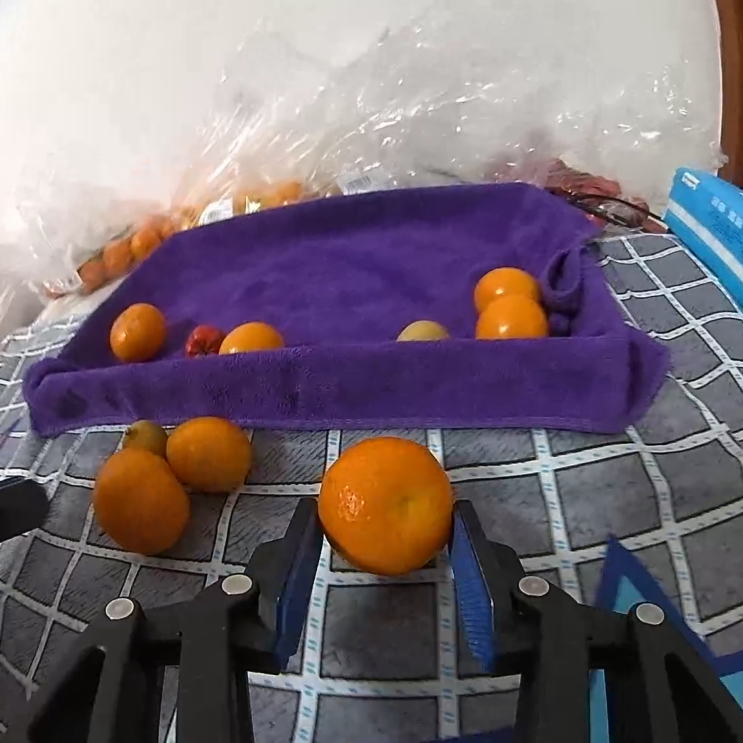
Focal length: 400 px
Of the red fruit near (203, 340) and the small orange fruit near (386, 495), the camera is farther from the red fruit.
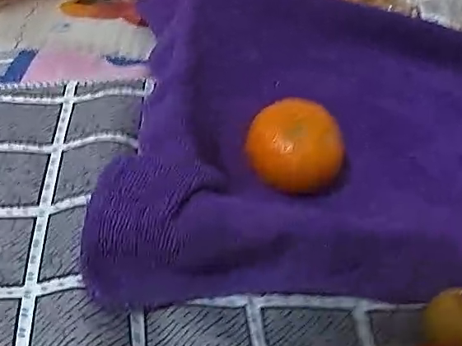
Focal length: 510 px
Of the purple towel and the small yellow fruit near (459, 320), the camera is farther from the purple towel.
